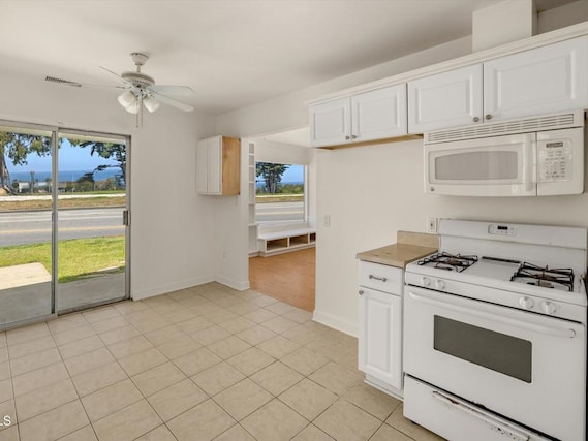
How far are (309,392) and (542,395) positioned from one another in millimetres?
1388

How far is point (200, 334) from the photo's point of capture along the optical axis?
128 inches

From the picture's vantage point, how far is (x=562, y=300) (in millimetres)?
1476

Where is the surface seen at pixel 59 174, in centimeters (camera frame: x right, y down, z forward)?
(-265, -53, 366)

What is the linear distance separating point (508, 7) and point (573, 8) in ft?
1.30

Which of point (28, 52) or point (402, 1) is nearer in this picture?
point (402, 1)

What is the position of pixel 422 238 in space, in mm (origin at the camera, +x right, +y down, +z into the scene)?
(1066, 146, 2645)

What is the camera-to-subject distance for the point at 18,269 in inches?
139

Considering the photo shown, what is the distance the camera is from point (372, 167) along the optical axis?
3.02 meters

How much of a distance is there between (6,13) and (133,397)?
2759 millimetres

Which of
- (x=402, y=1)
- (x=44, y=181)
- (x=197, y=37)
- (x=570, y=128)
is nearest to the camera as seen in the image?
(x=570, y=128)

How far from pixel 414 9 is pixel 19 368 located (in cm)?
403

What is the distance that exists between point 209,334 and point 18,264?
225cm

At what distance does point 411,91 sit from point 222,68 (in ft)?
6.00

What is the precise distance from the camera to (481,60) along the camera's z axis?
6.47 ft

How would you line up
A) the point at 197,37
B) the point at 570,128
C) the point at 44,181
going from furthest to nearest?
the point at 44,181 > the point at 197,37 > the point at 570,128

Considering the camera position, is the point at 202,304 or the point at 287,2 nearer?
the point at 287,2

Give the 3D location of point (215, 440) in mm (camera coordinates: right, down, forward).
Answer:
(-457, 1285, 1876)

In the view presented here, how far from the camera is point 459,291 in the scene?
1.79m

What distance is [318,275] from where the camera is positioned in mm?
3573

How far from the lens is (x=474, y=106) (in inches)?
79.0

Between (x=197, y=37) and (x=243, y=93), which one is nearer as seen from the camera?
(x=197, y=37)

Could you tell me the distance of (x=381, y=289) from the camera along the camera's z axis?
2.19 metres
